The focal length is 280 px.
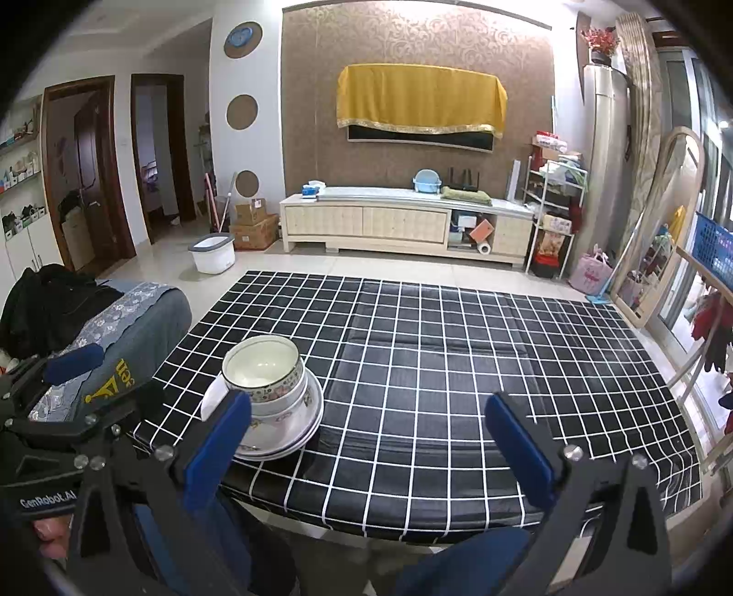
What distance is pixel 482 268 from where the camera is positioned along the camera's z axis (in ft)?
5.82

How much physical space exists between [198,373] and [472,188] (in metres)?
1.92

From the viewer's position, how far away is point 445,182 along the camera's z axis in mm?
1829

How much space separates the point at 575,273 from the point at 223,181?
2.90 m

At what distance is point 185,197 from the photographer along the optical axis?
2.90 m

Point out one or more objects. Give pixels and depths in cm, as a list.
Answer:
- patterned bowl (264, 367): 32.6 cm
- table (458, 367): 48.3 cm
- plates (293, 440): 30.9 cm

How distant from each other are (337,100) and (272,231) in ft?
3.72

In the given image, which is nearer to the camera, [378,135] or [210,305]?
[210,305]

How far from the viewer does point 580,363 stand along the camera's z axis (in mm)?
465

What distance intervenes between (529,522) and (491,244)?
1792mm

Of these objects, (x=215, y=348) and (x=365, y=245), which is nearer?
(x=215, y=348)

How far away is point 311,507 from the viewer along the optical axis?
0.28 m

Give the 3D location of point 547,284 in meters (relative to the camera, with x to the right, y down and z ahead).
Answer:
(1.243, -0.192, 1.644)

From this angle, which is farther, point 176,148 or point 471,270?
point 176,148

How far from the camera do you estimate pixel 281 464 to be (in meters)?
0.33

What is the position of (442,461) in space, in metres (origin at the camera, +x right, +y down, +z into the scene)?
(0.102, 0.204, 0.333)

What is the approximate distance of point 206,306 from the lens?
138.3cm

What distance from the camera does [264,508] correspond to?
0.30 m
